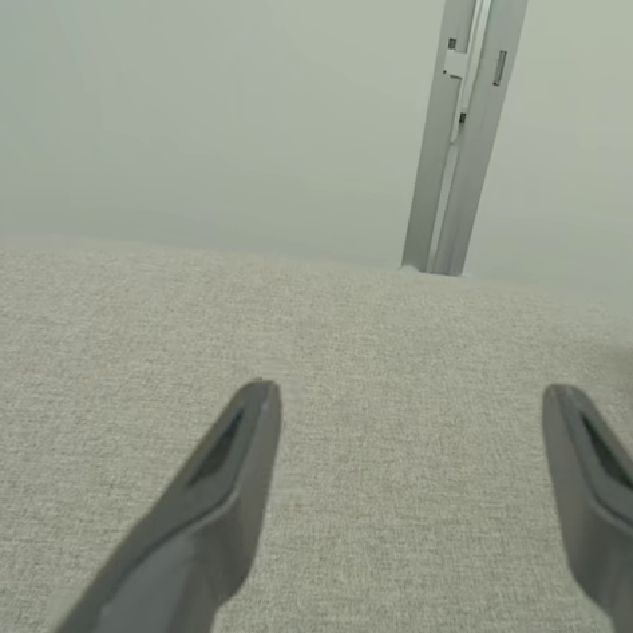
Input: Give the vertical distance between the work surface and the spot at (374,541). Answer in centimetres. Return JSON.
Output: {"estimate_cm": 0.0}
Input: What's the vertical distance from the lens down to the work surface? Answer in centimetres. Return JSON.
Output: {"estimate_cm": 20.5}
